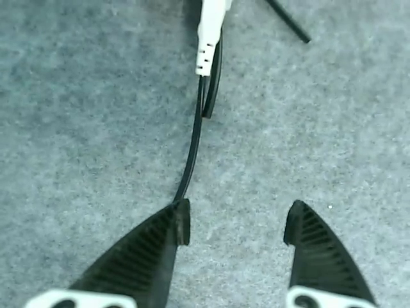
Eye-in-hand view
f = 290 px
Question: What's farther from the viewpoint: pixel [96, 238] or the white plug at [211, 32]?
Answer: pixel [96, 238]

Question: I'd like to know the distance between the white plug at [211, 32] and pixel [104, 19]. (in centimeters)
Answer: About 5.9 cm apart.

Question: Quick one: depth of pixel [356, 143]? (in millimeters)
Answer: 165 mm from the camera.

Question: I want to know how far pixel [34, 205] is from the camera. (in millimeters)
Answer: Depth: 169 mm.

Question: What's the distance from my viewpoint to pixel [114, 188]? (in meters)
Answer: 0.167 m, roughly.

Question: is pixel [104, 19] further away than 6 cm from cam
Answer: Yes

